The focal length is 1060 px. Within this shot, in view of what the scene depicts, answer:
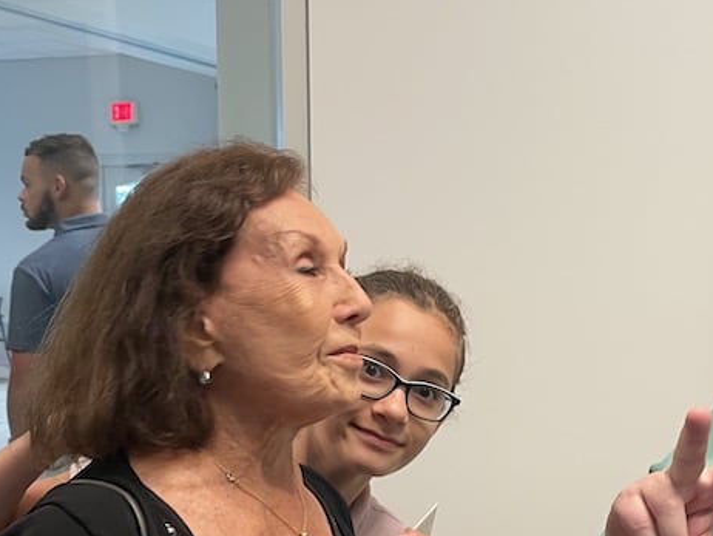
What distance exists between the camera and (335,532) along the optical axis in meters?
1.21

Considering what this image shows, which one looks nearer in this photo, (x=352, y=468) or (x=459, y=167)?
(x=352, y=468)

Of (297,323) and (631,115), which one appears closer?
(297,323)

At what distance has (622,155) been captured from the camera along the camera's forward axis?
2165 millimetres

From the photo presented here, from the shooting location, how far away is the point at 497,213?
226 cm

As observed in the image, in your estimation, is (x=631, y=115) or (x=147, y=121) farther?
(x=147, y=121)

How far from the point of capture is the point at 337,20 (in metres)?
2.40

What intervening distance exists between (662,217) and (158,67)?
57.0 inches

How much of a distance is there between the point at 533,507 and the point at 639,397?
331mm

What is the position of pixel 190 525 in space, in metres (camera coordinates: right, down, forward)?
(-0.16, 0.25, 1.01)

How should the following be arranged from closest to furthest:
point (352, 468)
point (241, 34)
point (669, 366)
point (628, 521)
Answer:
point (628, 521), point (352, 468), point (669, 366), point (241, 34)

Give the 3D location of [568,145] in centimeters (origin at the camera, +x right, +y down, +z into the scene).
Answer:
(44, -25, 220)

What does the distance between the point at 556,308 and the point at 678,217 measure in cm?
31

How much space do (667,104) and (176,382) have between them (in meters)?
1.39

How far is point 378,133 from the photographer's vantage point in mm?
2362

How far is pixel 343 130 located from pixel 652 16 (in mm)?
695

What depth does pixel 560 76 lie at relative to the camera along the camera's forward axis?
2211 mm

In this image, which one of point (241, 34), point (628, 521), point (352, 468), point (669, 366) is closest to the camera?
point (628, 521)

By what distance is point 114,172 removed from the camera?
116 inches

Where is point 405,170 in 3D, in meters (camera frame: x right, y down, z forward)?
(0.11, -0.21, 2.34)

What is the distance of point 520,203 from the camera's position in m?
2.24

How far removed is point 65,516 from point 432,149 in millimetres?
1514

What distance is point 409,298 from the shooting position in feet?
5.34
